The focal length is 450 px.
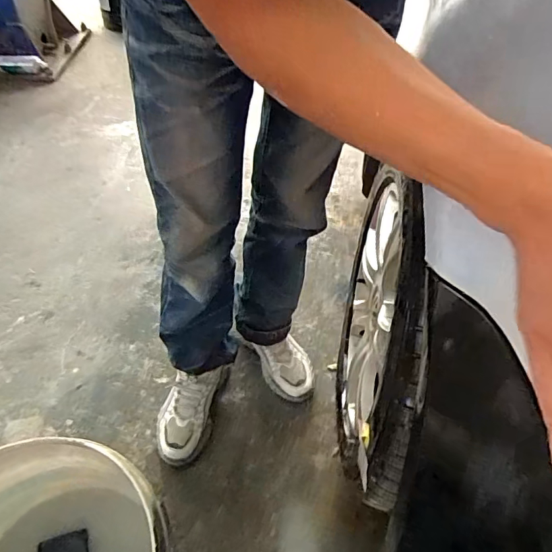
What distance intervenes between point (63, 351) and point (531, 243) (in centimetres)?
104.1

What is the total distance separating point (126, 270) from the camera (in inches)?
48.12

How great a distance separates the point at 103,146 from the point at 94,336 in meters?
0.779

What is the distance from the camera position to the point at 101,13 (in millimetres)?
2062

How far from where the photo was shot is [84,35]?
2.044 meters

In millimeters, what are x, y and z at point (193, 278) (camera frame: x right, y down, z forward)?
(-139, 4, 742)

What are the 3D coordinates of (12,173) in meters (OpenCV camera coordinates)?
(-0.896, -0.347, 1.487)

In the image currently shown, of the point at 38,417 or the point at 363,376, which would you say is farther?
the point at 38,417

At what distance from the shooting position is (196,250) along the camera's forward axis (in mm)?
720

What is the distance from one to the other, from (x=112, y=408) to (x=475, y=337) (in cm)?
82.7

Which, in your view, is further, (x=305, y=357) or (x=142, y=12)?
(x=305, y=357)

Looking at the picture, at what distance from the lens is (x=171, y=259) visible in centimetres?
73.1

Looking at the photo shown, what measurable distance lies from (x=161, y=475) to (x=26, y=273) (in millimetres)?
679

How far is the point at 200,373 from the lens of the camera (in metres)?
0.876

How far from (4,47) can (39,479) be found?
71.34 inches

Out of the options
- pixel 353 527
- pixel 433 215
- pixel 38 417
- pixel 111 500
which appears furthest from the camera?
pixel 38 417

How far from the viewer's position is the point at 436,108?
271 mm

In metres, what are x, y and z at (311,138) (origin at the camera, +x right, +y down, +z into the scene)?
(0.052, -0.208, 0.678)

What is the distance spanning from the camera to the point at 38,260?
1.242m

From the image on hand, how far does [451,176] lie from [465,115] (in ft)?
0.117

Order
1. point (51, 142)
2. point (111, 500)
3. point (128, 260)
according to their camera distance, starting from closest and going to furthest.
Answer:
point (111, 500), point (128, 260), point (51, 142)

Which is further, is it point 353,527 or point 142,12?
point 353,527

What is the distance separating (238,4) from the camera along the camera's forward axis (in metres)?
0.281
